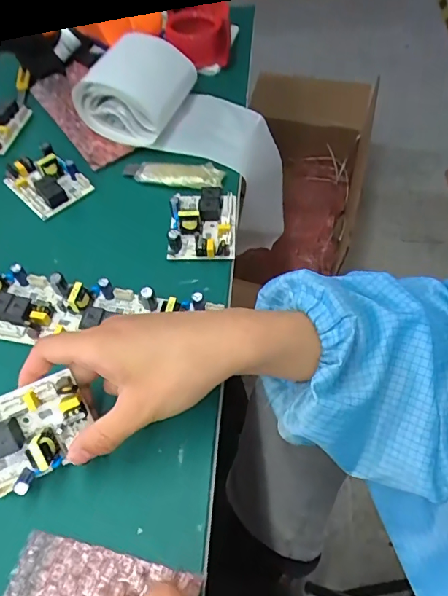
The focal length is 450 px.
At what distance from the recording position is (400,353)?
306mm

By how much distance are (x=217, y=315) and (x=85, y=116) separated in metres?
0.33

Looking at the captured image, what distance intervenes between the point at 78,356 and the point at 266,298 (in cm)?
14.7

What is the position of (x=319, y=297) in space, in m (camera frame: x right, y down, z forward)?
(0.064, 0.000, 0.304)

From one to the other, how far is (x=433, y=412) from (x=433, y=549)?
17.2cm

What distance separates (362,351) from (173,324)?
126 millimetres

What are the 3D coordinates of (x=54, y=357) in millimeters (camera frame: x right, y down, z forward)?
(-110, 38, 293)

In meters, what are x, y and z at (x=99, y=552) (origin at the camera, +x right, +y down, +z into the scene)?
(-0.079, 0.162, 0.288)

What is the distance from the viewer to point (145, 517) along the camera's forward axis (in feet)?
0.99

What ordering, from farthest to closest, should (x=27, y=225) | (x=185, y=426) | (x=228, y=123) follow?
(x=228, y=123)
(x=27, y=225)
(x=185, y=426)

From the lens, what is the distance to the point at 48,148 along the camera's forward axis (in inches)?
19.12

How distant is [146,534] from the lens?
0.977 ft

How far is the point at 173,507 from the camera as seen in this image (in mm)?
307

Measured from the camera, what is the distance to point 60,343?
28.9cm

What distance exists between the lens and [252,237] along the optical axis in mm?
707

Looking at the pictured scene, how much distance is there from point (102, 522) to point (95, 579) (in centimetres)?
3.3

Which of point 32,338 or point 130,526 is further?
point 32,338

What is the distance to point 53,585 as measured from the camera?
280 millimetres

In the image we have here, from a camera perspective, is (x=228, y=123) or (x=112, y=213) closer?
(x=112, y=213)

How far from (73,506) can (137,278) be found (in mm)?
219

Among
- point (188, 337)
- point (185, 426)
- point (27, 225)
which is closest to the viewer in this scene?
point (188, 337)

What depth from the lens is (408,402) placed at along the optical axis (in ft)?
0.99

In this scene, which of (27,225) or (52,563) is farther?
(27,225)
